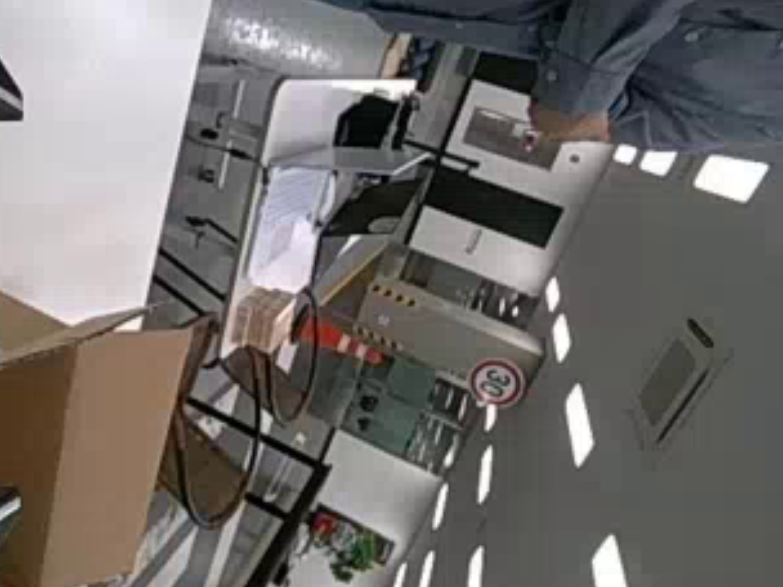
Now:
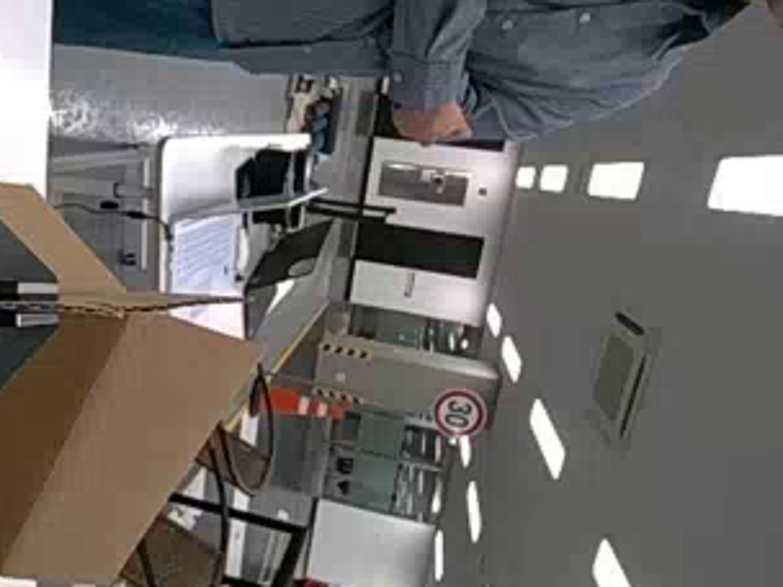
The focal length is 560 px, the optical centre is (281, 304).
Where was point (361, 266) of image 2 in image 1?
[428, 213]
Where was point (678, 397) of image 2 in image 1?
[731, 420]
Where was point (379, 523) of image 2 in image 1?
[389, 464]
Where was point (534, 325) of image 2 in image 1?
[594, 311]
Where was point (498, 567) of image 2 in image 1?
[496, 535]
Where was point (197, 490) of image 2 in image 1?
[226, 405]
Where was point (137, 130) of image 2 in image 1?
[239, 42]
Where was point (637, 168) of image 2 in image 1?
[759, 170]
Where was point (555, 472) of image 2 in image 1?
[578, 459]
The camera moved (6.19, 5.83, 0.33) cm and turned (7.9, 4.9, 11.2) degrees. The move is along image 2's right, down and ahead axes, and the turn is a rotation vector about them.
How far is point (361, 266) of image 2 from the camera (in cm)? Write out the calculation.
Same point in image 1: (428, 213)
Lens distortion: small
With the camera's turn undone = (428, 213) rotated by (-7.9, -4.9, -11.2) degrees = (364, 270)
Shift in y = 270 − 266 = 4 px, too small to triangulate
Depth by eye ≈ 996.2 cm
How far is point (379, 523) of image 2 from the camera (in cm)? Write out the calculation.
Same point in image 1: (389, 464)
Lens distortion: small
With the camera's turn undone = (389, 464) rotated by (-7.9, -4.9, -11.2) degrees = (382, 527)
Shift in y = 527 − 523 = 4 px, too small to triangulate
Depth by eye ≈ 987.0 cm
